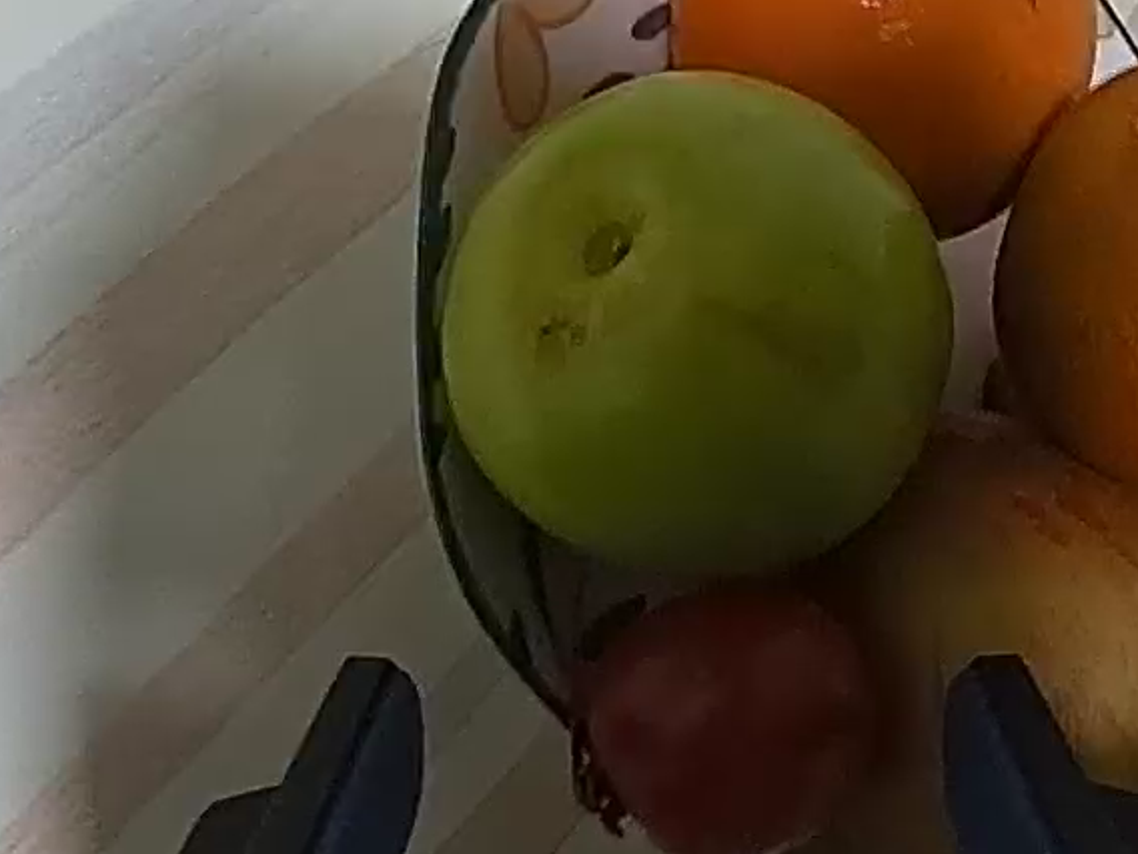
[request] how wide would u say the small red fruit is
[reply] about 30 millimetres
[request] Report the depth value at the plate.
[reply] about 139 millimetres
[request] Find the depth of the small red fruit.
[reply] about 122 millimetres
